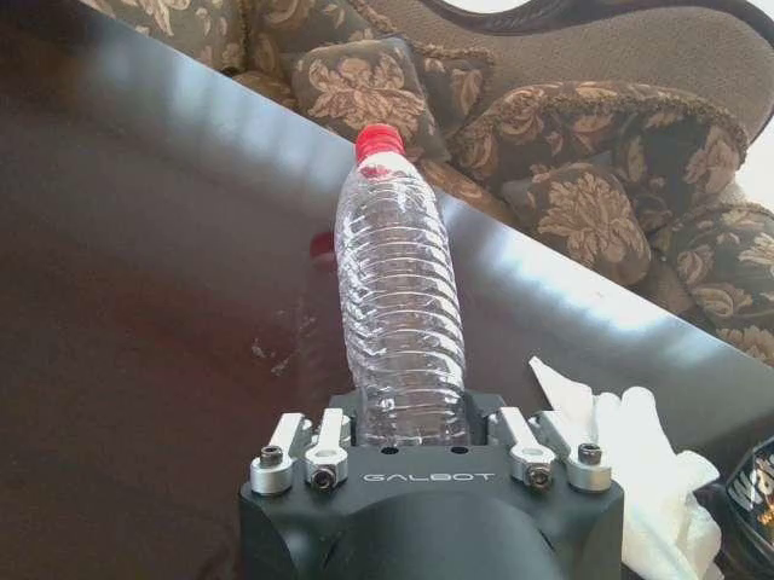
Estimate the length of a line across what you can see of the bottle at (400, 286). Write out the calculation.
Actual size ≈ 6.1 cm
Endpoints: (339, 294), (455, 280)
Size in the image = √((455 − 339)² + (294 − 280)²) = 117 px
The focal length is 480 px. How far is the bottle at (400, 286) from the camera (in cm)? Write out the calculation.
Depth = focal length × actual size / size in the image = 480 × 6.1 / 117 = 25.0 cm
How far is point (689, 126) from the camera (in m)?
1.25
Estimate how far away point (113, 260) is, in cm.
23.1
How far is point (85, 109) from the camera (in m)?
0.29
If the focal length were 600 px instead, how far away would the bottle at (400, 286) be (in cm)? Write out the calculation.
Depth = focal length × actual size / size in the image = 600 × 6.1 / 117 = 31.3 cm
